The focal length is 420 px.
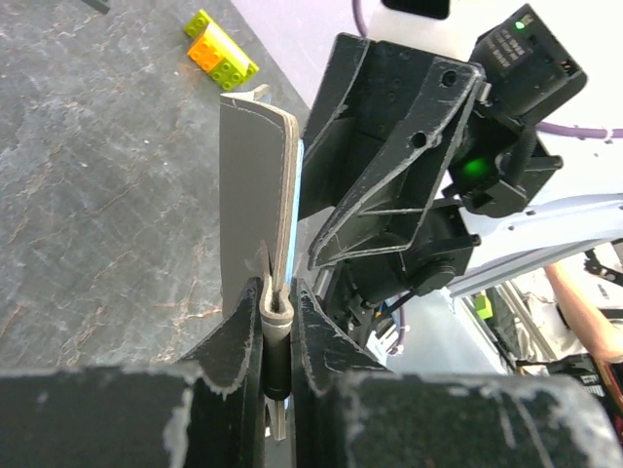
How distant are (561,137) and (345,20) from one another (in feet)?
1.37

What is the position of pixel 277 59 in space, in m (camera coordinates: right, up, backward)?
(-0.058, 0.294, -0.710)

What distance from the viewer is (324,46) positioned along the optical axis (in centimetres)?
68.9

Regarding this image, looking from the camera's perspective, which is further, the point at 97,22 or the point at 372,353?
the point at 372,353

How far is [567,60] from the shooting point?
26.1 centimetres

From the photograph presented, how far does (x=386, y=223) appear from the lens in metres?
0.24

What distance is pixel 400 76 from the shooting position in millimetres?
230

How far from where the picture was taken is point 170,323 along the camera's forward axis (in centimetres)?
28.8

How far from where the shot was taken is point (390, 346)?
532 millimetres

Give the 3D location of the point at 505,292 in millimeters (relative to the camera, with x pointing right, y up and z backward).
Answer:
(548, -167, -1226)

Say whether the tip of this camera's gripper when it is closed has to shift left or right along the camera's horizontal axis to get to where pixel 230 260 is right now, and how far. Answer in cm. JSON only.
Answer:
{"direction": "left", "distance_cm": 1.9}

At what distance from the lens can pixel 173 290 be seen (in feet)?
0.99

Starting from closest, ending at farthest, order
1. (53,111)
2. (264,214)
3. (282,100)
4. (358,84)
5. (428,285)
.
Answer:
(264,214) < (358,84) < (53,111) < (428,285) < (282,100)

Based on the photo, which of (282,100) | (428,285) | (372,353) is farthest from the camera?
(282,100)

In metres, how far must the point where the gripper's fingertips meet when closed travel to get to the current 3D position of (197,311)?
0.18

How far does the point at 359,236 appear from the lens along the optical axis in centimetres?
22.0

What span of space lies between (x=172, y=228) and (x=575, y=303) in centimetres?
138.4

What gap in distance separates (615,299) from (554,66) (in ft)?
4.57

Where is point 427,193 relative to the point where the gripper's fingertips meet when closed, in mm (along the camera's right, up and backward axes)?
(75, 41, -84)

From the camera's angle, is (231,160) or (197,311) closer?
(231,160)

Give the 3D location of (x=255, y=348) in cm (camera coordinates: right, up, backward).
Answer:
(-1.2, -2.4, -8.6)

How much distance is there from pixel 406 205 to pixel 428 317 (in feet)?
1.62

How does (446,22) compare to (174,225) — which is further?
(174,225)

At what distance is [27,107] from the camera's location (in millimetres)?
272

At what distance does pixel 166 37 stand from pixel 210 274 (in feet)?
0.92

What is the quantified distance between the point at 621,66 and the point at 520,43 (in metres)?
0.45

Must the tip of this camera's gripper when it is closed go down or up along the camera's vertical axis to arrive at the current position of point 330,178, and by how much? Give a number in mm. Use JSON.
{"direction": "up", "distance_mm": 51}
